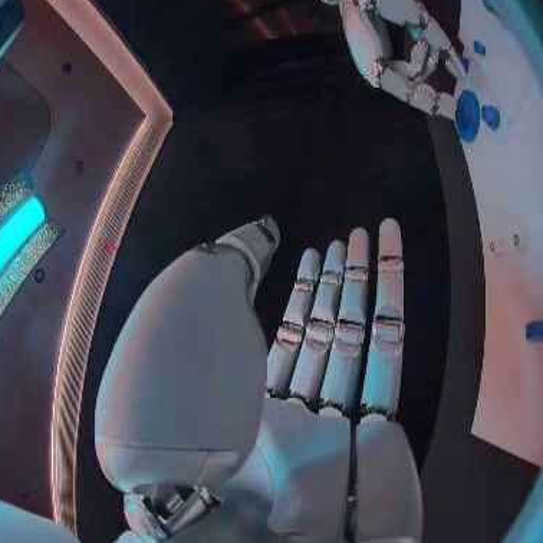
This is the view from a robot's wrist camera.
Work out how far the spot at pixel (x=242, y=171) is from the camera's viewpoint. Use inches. approx. 35.0 inches
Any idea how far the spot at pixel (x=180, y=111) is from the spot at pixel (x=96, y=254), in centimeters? approx. 114.9 centimeters
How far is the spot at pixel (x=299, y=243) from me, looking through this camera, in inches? approx. 27.5 inches
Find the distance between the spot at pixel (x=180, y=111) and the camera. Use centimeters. approx. 133.2 centimeters
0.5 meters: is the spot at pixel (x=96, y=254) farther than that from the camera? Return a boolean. true
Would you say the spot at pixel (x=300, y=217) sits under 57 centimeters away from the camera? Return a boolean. false
